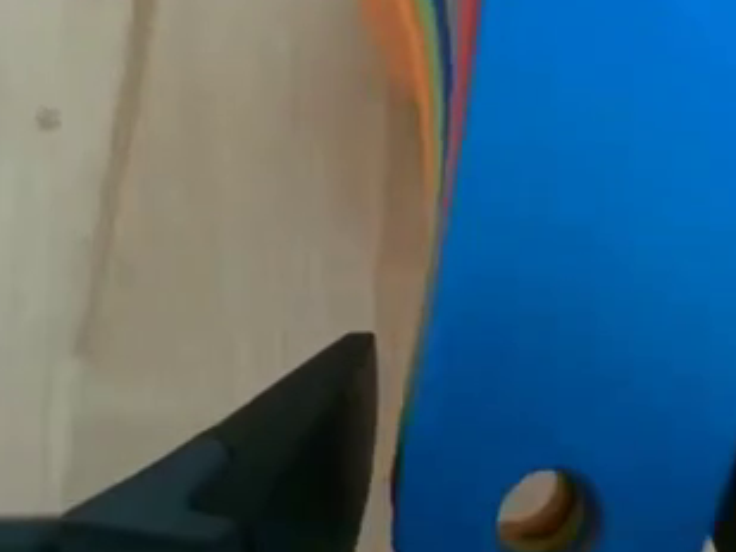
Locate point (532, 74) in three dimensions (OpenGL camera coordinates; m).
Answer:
(0.013, 0.016, -0.059)

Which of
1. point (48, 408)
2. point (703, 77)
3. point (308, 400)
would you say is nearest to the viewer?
point (703, 77)

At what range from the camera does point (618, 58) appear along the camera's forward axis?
58 millimetres

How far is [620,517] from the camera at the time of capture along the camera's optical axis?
0.219ft

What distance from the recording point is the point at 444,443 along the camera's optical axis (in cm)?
6.7

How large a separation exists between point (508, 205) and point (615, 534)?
3.1 cm

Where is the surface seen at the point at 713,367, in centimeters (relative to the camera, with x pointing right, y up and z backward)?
(3.0, -0.8, -6.4)

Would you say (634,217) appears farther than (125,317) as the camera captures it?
No

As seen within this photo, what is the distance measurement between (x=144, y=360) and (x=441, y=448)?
0.077 meters

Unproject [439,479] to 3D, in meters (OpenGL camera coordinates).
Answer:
(0.006, -0.018, -0.067)

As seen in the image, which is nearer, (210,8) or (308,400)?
(308,400)

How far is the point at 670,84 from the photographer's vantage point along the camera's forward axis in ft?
0.192

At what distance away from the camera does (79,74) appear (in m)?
0.143

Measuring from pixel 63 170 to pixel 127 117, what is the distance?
0.014 meters

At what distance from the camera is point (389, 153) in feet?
0.461

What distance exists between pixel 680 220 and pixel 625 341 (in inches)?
0.44

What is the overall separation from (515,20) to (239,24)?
9.8 centimetres

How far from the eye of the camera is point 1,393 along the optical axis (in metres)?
0.129

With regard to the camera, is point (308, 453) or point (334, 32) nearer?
point (308, 453)

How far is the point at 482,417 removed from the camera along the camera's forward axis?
6.5 cm

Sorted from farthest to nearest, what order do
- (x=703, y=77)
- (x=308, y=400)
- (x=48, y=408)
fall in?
1. (x=48, y=408)
2. (x=308, y=400)
3. (x=703, y=77)

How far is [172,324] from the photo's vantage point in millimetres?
132
